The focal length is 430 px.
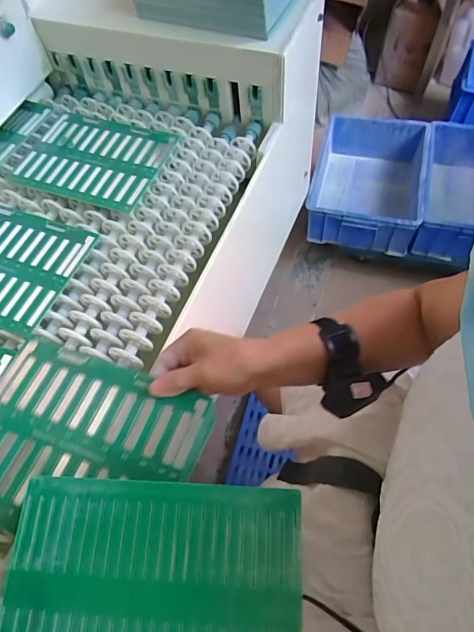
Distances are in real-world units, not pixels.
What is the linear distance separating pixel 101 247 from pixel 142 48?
320 mm

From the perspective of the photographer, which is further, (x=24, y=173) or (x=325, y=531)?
(x=24, y=173)

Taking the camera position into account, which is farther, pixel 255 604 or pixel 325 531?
pixel 325 531

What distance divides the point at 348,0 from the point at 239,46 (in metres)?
1.477

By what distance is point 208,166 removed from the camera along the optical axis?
24.34 inches

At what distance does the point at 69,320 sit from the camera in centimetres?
51.1

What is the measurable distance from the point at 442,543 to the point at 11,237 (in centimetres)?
57.9

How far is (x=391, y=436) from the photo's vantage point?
1.455 ft

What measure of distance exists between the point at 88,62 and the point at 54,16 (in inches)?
2.84

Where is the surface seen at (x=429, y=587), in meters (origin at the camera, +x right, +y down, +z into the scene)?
(0.111, 0.157, 0.246)

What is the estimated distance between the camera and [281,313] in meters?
1.521

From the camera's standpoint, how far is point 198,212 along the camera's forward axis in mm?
570

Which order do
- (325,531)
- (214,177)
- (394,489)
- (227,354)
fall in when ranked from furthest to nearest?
(214,177), (325,531), (227,354), (394,489)

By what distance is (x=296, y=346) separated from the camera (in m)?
0.425

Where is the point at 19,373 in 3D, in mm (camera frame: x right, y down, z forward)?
(-219, 58, 429)

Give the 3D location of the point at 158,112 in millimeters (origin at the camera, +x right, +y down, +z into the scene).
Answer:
(-128, -329, 689)

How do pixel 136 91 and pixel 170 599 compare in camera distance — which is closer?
pixel 170 599

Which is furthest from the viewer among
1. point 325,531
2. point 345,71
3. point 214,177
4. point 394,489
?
point 345,71

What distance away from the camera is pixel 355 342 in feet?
1.457

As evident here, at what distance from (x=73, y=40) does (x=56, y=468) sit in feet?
2.138

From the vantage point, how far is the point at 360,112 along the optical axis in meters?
2.029

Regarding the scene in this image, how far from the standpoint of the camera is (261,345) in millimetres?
417

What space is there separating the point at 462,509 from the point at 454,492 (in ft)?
0.046
